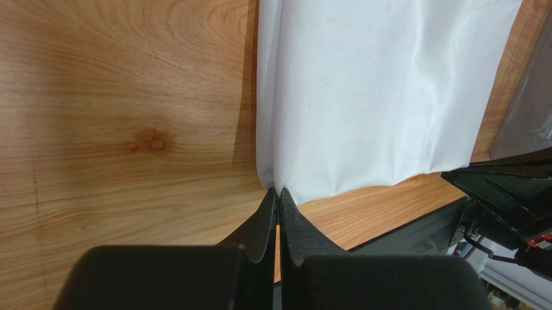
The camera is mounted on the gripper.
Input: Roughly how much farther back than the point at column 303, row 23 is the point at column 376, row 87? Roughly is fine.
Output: 49 mm
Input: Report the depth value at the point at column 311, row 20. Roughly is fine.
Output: 136 mm
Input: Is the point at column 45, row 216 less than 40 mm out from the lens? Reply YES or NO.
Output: NO
